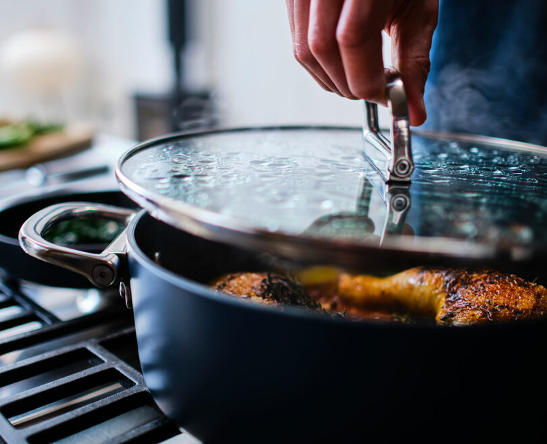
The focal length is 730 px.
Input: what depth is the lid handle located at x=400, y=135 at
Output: Approximately 351 millimetres.
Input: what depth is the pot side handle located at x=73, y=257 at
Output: Approximately 358 millimetres.
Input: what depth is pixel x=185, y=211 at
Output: Approximately 307 millimetres.
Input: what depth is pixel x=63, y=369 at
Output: Approximately 420 millimetres.
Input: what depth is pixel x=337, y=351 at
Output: Approximately 289 millimetres.
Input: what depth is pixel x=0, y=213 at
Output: Approximately 523 millimetres.
